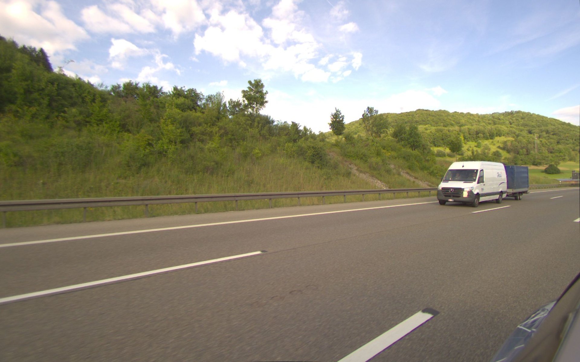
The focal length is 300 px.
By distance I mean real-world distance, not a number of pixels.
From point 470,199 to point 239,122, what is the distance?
2123 centimetres

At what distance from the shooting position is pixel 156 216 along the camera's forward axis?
1168 cm

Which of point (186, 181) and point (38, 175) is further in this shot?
point (186, 181)

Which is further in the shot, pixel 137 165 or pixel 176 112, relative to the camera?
pixel 176 112

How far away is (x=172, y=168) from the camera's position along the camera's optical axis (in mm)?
19081

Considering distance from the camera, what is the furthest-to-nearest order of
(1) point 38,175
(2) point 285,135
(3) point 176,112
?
1. (2) point 285,135
2. (3) point 176,112
3. (1) point 38,175

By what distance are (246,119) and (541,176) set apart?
262 ft

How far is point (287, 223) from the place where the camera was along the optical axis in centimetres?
965

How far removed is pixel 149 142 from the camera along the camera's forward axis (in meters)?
20.2

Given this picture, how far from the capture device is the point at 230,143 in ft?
83.6

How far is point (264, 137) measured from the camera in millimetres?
32141

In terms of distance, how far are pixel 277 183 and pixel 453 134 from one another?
54136 mm

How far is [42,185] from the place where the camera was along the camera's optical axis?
13555mm

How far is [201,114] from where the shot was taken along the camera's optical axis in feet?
89.2

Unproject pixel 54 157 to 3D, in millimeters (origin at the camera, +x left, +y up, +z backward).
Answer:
(12048, 1038, -15619)

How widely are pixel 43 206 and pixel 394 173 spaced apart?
108 feet

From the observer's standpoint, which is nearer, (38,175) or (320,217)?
(320,217)

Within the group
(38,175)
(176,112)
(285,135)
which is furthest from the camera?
(285,135)

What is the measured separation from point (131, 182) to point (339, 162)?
19632 mm

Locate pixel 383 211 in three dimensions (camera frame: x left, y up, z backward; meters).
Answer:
(-4.26, -1.44, -13.17)

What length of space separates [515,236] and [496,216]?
15.9 feet

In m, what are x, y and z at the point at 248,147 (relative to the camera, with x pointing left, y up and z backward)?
(3.47, 2.63, -27.40)

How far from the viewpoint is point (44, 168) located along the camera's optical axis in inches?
585
